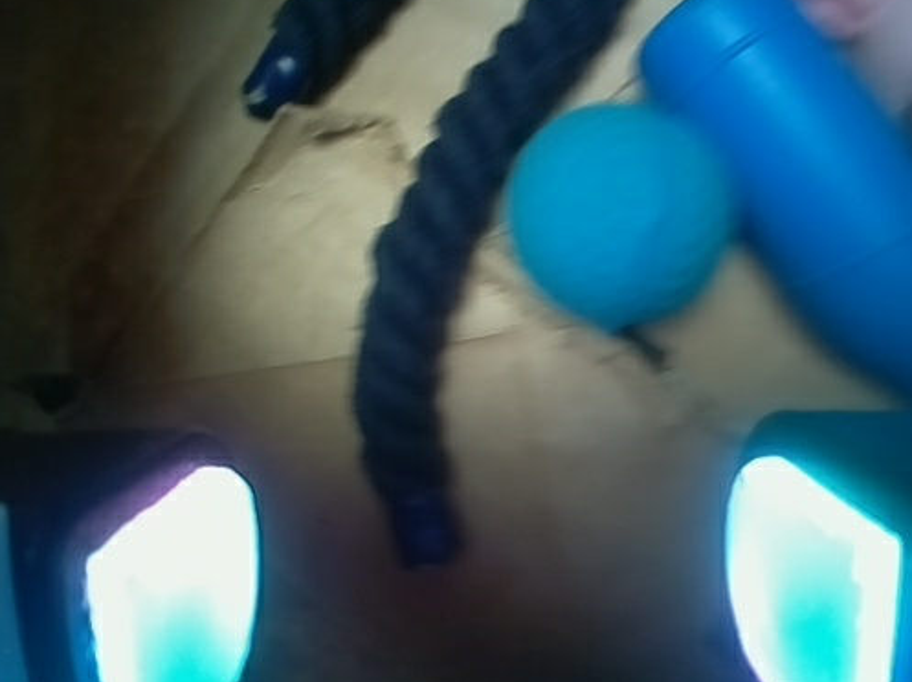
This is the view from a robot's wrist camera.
Width-wise, the teal ball comes in at 39mm.
From where the picture was taken, the teal ball is about 100mm away.
The bright blue pin toy is at a depth of 103mm.
